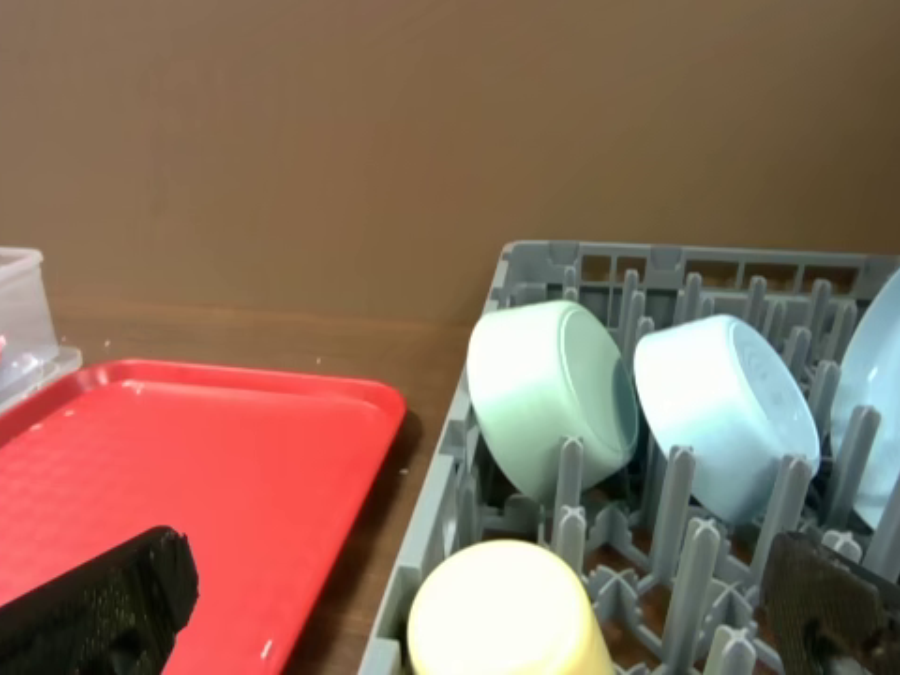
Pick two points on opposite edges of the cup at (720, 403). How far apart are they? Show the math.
Actual span ≈ 9.2 cm
Edges: (667, 330), (774, 477)
Span in pixels = sqrt((774 - 667)^2 + (477 - 330)^2) = 182 px
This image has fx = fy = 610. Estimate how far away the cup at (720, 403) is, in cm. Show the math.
Depth = focal length * actual span / span in pixels = 610 * 9.2 / 182 = 30.8 cm
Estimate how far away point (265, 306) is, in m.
0.681
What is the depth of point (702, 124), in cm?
53.5
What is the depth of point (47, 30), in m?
0.592
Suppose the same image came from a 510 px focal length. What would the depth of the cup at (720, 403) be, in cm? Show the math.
Depth = focal length * actual span / span in pixels = 510 * 9.2 / 182 = 25.8 cm
